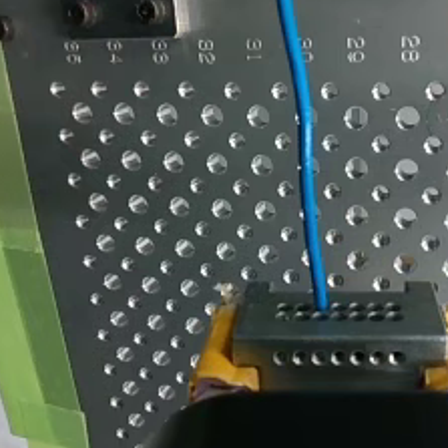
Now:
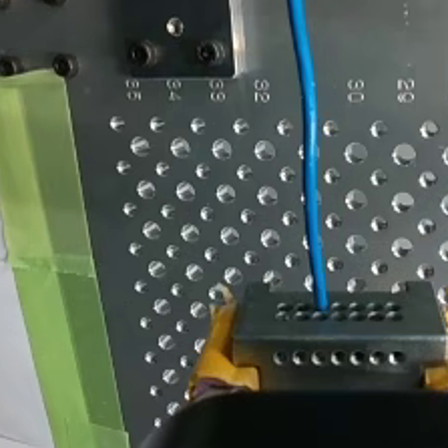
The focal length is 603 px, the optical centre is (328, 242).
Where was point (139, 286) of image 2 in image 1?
[88, 261]
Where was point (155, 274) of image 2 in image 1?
[104, 248]
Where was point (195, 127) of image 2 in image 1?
[139, 91]
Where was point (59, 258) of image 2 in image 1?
[4, 232]
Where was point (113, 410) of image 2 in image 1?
[68, 390]
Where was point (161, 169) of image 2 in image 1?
[105, 137]
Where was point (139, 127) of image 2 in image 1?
[81, 93]
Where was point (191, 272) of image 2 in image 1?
[142, 245]
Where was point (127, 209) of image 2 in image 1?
[72, 180]
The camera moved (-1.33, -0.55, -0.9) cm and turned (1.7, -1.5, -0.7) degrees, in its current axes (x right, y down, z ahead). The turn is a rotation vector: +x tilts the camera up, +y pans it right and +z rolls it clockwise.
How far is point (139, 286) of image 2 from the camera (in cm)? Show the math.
In image 1: (88, 261)
Lens distortion: small
With the camera's turn undone = (88, 261) rotated by (-1.7, 1.5, 0.7) degrees = (105, 276)
Shift in x = 105 - 139 = -34 px
Pixels from centre = 105 - 328 = -223 px
Depth = (focal length * move right - pixels from centre * move ahead) / shift = (603 * (-1.33) - (-223) * (-0.9)) / (-34) = (-801.99 - 200.7) / (-34) = -1002.69 / (-34) = 29.5 cm
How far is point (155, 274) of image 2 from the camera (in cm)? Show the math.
In image 1: (104, 248)
Lens distortion: small
With the camera's turn undone = (104, 248) rotated by (-1.7, 1.5, 0.7) degrees = (121, 263)
Shift in x = 121 - 155 = -34 px
Pixels from centre = 121 - 328 = -207 px
Depth = (focal length * move right - pixels from centre * move ahead) / shift = (603 * (-1.33) - (-207) * (-0.9)) / (-34) = (-801.99 - 186.3) / (-34) = -988.29 / (-34) = 29.1 cm
